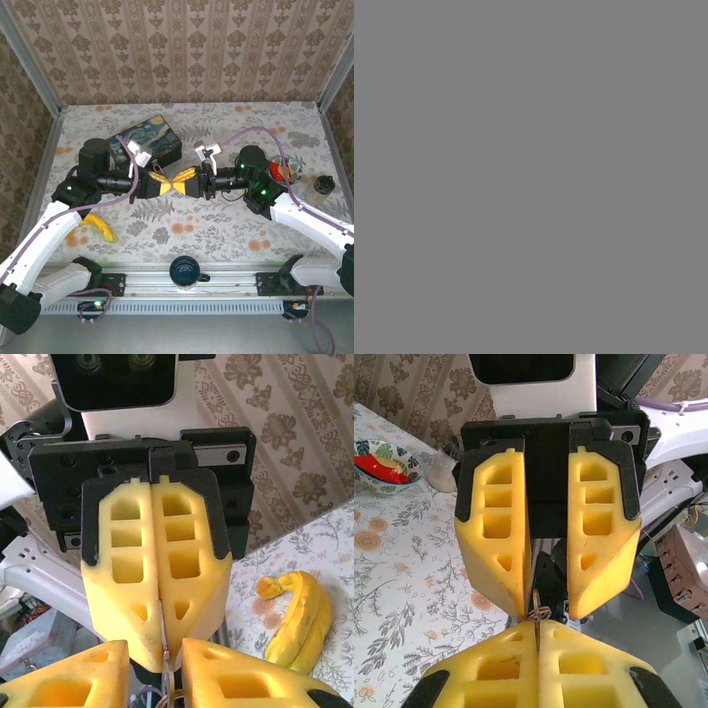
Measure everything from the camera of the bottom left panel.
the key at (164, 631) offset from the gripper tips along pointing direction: 1 cm
